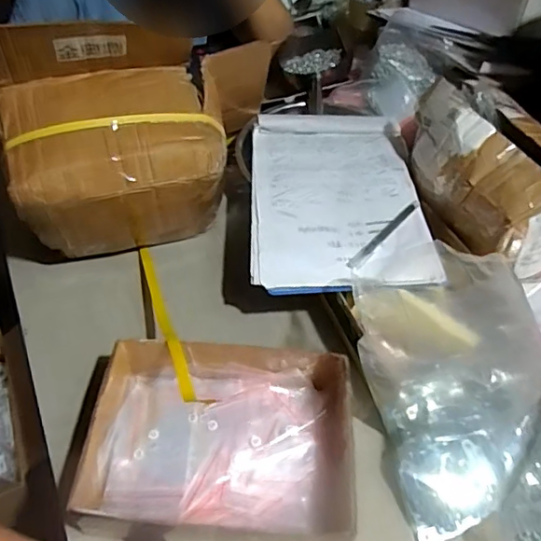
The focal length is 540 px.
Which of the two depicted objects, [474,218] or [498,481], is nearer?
[498,481]

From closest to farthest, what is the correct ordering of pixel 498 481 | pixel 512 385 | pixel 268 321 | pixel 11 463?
pixel 498 481, pixel 512 385, pixel 268 321, pixel 11 463

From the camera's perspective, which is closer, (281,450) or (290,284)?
(281,450)

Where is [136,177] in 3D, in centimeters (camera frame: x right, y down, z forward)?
(-15.0, -10.4, 59.0)

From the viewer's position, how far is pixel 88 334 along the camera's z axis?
2.154 ft

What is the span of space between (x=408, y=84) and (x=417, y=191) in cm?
19.8

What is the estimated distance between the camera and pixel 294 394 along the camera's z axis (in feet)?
1.967

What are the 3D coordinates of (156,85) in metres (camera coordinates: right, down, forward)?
(-0.138, -0.224, 0.631)

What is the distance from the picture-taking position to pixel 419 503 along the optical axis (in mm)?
527

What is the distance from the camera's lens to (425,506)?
525 millimetres

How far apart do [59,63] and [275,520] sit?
1.725 ft

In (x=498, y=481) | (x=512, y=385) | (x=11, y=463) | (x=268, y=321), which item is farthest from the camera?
(x=11, y=463)

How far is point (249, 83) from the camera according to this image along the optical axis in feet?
2.409

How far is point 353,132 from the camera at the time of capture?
0.759 meters

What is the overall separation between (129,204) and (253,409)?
0.266 m

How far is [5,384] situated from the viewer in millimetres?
813

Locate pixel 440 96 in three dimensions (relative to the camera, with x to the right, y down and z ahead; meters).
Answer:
(0.210, -0.217, 0.658)

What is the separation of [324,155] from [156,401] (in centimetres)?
38.9

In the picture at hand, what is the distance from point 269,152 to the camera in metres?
0.733

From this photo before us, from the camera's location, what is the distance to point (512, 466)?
0.536 meters

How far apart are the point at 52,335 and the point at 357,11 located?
0.804 metres

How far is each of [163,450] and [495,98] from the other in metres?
0.578
